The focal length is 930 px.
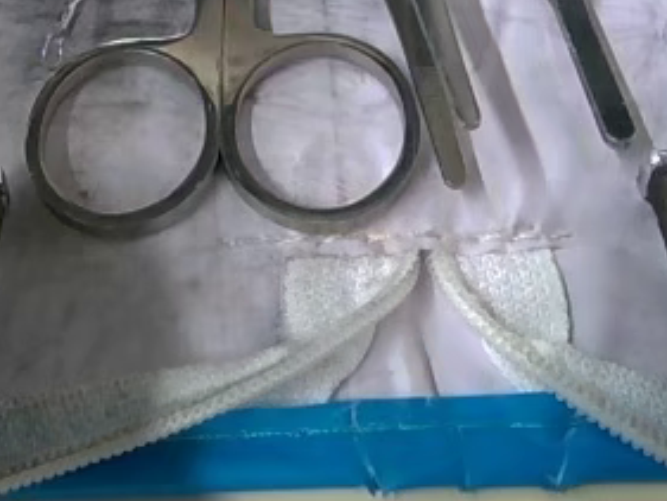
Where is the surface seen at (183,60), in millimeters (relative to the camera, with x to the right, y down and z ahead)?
(-18, -23, 111)

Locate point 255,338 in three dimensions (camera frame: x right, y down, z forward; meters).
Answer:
(-0.008, 0.009, 0.097)

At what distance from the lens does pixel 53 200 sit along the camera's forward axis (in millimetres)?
101

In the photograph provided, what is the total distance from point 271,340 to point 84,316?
0.78 inches

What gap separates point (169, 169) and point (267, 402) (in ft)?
0.095

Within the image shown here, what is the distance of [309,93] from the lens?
0.110 metres

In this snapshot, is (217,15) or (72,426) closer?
(72,426)

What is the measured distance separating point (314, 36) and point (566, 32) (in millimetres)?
31

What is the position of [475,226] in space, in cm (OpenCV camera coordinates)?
(1.5, -0.3, 10.3)

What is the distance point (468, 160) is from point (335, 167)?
0.015 metres

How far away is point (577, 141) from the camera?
10.8cm

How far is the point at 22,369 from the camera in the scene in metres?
0.094

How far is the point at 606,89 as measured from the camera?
0.111 m

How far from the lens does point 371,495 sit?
0.094 metres

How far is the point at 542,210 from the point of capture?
10.4cm

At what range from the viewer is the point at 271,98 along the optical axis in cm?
10.9

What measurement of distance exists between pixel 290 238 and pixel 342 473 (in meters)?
0.025

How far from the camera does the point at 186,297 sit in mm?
98

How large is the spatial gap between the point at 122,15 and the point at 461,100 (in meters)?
0.044
